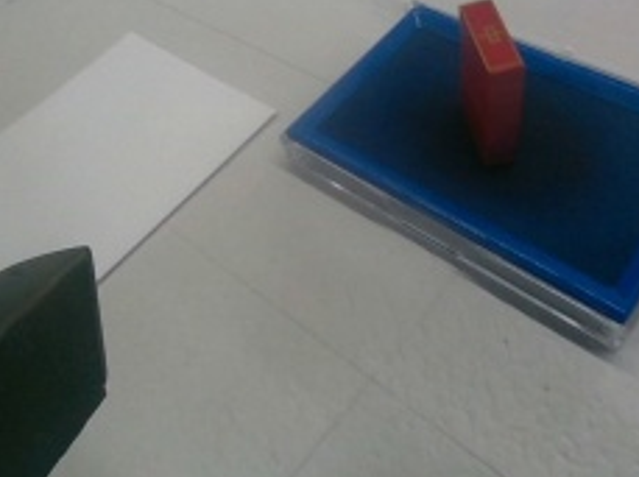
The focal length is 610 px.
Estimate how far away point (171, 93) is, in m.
0.274
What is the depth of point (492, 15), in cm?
18.2
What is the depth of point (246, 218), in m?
0.229
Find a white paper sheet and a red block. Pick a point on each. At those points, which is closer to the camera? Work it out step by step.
White paper sheet: at (85, 174), depth ≈ 25.6 cm
Red block: at (492, 59), depth ≈ 17.2 cm
Depths: 17.2 < 25.6
Answer: red block
